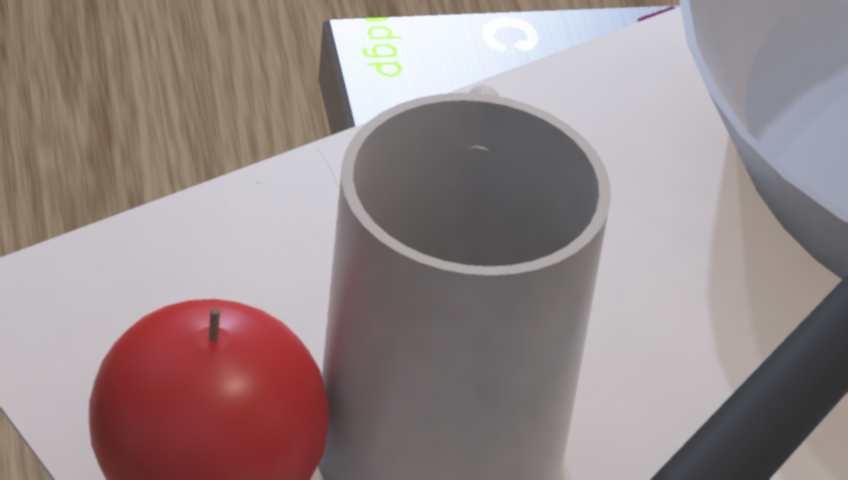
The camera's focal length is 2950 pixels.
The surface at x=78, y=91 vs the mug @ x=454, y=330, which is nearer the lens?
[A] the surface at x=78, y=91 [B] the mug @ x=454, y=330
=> [B] the mug @ x=454, y=330
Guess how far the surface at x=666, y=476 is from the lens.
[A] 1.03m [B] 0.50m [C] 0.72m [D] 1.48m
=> [C] 0.72m
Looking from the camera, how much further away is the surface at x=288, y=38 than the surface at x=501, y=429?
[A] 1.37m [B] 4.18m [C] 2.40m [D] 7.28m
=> [A] 1.37m
